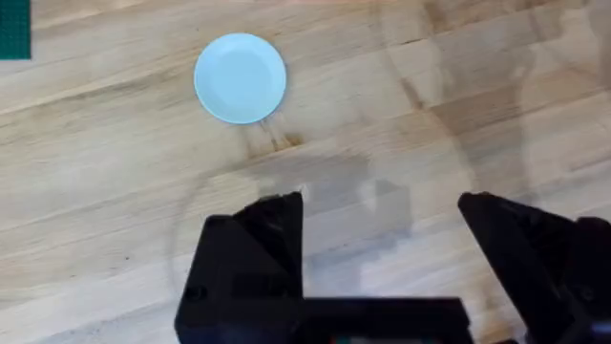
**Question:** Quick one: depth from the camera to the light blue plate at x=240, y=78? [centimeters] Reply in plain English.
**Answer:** Along the camera's viewing axis, the light blue plate at x=240, y=78 is 44.0 cm out.

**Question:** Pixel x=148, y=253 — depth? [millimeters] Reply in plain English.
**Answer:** The z-distance from the camera to pixel x=148, y=253 is 430 mm.

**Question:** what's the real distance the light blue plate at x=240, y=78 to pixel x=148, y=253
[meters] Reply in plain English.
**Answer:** In the real scene, the light blue plate at x=240, y=78 and pixel x=148, y=253 are separated by 0.246 m, point to point.

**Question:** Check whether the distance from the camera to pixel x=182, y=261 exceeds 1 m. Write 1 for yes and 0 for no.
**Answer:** 0

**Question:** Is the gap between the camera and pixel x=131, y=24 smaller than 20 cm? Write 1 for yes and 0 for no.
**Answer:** 0

